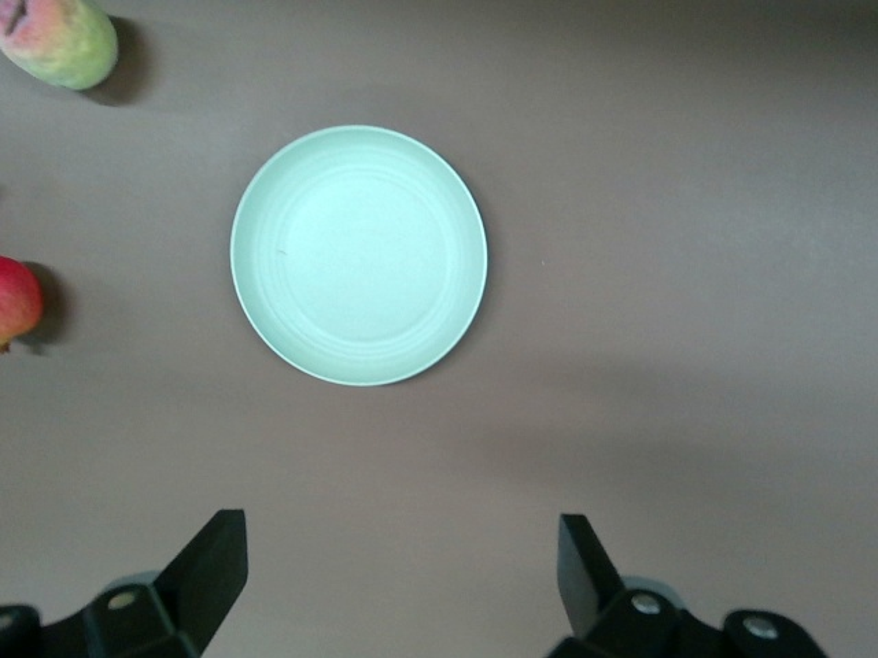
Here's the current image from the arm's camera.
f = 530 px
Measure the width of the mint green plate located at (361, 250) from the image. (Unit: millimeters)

about 230 mm

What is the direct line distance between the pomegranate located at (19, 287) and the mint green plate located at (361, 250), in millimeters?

about 301 mm

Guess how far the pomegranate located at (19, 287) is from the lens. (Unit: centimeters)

about 46.2 cm

